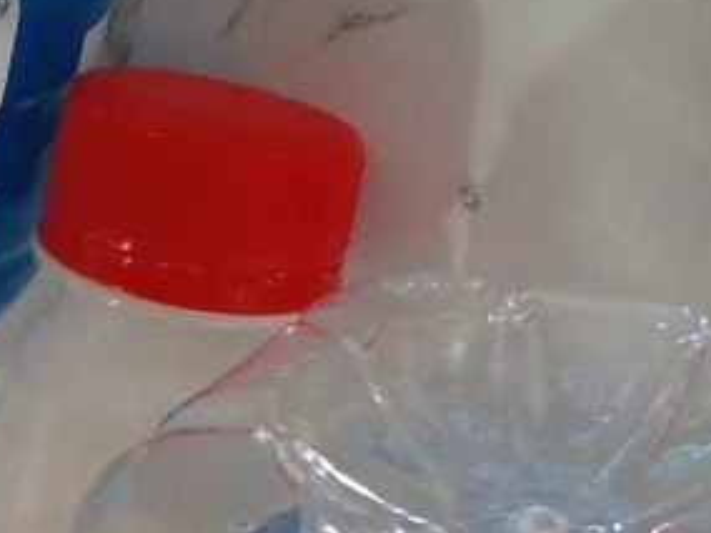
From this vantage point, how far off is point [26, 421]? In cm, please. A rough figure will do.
16 centimeters

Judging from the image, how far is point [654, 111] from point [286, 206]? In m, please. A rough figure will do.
0.04 meters

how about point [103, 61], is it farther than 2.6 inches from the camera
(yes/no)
yes

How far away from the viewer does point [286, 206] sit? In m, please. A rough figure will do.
0.09 meters

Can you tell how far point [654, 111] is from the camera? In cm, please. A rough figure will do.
9 centimeters

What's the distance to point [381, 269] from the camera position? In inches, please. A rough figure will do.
4 inches

